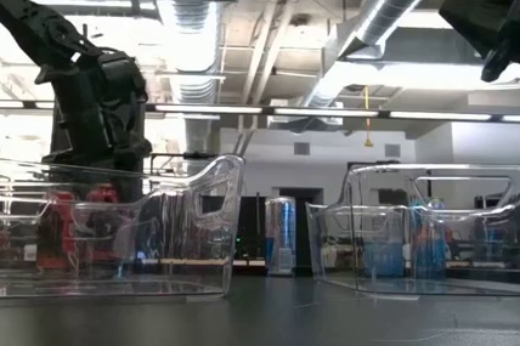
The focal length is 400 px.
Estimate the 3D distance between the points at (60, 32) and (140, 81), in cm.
13.2
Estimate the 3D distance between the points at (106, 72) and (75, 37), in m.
0.06
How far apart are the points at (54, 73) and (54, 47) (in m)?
0.03
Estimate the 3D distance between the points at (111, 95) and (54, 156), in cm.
13.0
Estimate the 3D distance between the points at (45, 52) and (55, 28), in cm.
3.5
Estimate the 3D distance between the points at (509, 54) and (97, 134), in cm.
54.2
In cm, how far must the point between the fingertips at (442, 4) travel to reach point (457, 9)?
2.4
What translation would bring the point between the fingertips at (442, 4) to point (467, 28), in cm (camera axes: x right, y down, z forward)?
2.6, 3.0, -0.4
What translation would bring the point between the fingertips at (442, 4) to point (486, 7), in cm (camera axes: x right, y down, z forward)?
2.8, 2.1, -3.3
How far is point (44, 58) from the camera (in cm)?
55.6
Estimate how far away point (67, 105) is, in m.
0.56
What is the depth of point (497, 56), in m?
0.50
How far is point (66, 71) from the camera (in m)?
0.55
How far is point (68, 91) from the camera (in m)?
0.55
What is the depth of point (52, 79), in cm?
54.0
